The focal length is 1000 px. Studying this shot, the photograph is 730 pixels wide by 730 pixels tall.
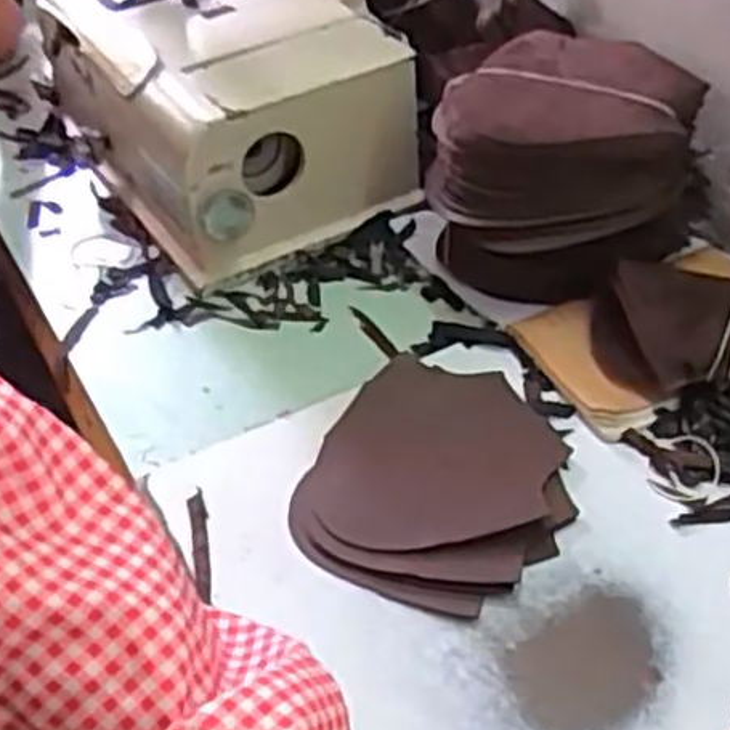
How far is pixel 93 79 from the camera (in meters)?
0.955

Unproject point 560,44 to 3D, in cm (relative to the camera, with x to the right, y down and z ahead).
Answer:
(16.6, -26.3, 86.0)

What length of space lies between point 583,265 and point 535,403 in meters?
0.117

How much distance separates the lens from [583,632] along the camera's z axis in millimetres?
611

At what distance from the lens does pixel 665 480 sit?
0.699 m

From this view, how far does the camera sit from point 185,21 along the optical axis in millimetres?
947

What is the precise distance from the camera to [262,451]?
2.420ft

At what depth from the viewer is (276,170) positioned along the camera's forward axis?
0.889m

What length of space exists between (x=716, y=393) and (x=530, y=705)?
11.69 inches

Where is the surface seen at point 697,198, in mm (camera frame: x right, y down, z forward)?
(275, -135, 825)

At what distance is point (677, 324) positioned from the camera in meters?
0.724

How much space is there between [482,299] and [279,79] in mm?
240

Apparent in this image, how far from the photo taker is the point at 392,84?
2.908 feet

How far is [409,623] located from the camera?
0.626 meters

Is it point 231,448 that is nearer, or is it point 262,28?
point 231,448

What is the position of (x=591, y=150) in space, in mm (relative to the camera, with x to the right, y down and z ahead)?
(170, -157, 756)

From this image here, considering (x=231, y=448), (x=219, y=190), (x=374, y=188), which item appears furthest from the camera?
(x=374, y=188)

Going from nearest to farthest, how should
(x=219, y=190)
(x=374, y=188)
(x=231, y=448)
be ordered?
(x=231, y=448) < (x=219, y=190) < (x=374, y=188)

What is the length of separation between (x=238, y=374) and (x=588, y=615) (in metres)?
0.345

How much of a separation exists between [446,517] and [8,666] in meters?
0.366

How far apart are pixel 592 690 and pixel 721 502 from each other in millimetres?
181
